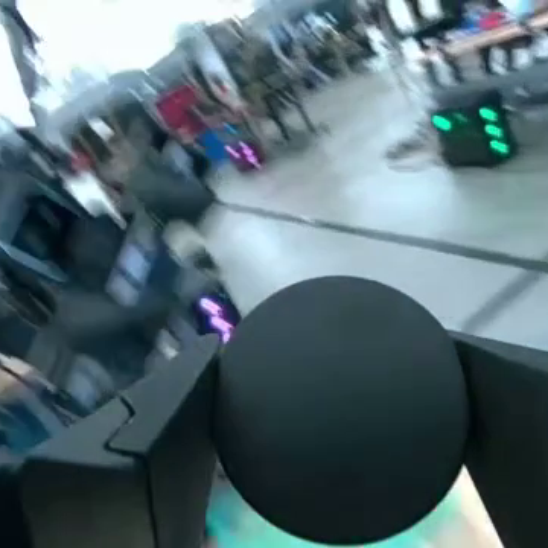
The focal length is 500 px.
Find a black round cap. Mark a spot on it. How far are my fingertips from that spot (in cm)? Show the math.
Where the fingertips would meet: pixel (336, 353), depth ≈ 10.9 cm
Black round cap: pixel (340, 419), depth ≈ 8.4 cm
Forward = object depth - fingertip depth = 8.4 - 10.9 = -2.5 cm
Right of the fingertips ≈ -0.2 cm
Down from the fingertips ≈ 0.7 cm
Straight-line distance = sqrt(forward^2 + right^2 + down^2) = sqrt((-2.5)^2 + (-0.2)^2 + 0.7^2) = 2.6 cm
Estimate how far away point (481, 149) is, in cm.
340.0
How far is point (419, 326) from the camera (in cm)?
8.9
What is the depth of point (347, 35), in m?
5.718
